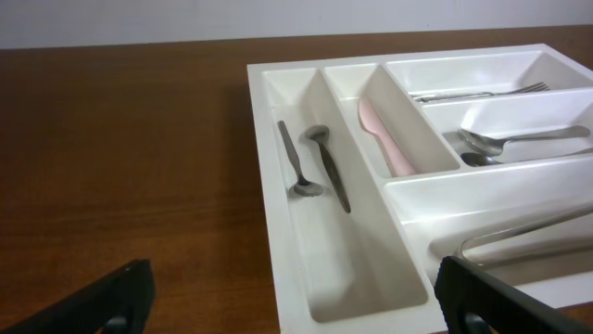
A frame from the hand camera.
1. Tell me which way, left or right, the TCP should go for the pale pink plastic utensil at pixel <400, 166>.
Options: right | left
right
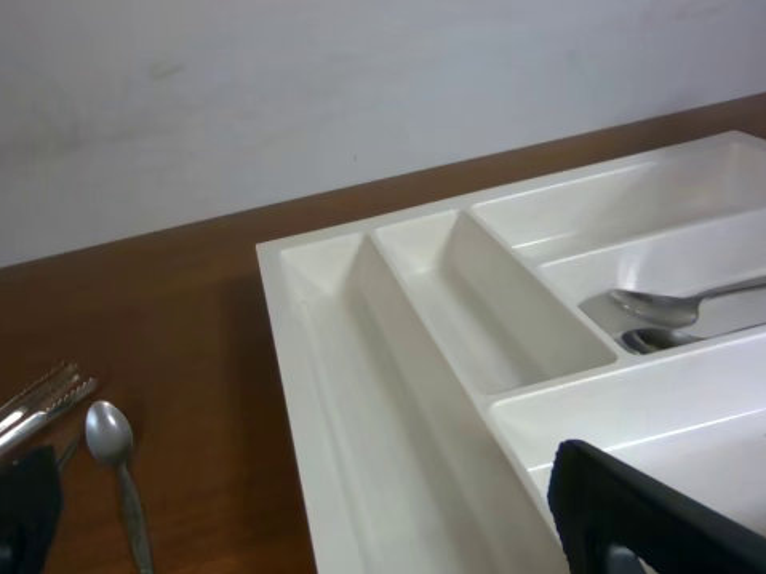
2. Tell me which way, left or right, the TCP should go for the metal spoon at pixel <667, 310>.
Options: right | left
right
